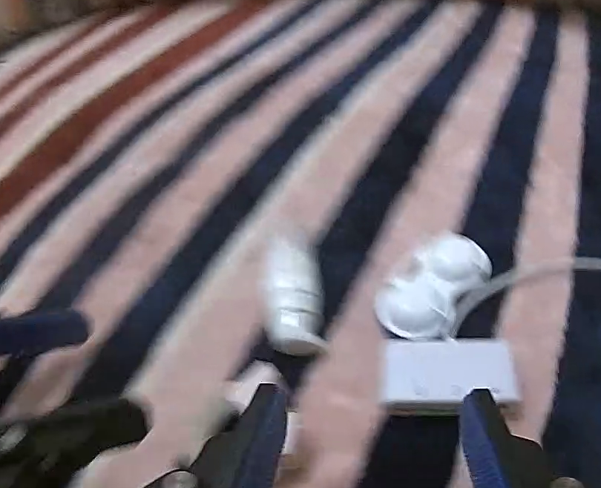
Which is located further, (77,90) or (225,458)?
(77,90)

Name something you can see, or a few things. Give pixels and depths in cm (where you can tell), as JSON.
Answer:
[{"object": "trailing cable", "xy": [566, 265]}, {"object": "small white plastic bottle", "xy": [294, 297], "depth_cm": 18.8}, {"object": "flat white rectangular plastic adapter", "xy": [448, 376], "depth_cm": 15.9}]

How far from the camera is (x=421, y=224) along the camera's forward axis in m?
0.23

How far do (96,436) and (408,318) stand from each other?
12.6 centimetres

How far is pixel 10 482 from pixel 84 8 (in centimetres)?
83.5

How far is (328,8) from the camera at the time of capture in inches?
19.74

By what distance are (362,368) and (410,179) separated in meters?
0.12

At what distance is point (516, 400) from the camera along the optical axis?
0.481ft

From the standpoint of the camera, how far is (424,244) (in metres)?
0.22

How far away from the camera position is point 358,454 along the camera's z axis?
154 millimetres

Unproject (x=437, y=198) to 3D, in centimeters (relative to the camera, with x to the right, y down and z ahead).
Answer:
(7.4, -2.6, 24.0)

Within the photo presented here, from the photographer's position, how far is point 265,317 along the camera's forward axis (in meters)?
0.20

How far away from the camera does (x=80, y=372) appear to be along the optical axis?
200mm

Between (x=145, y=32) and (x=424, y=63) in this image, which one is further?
(x=145, y=32)

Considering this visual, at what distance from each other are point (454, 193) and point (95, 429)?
208 mm

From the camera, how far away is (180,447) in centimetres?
16.7

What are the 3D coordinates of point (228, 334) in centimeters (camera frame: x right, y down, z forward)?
(-3.3, 4.0, 20.2)

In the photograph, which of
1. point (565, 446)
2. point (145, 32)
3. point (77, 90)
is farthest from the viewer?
point (145, 32)
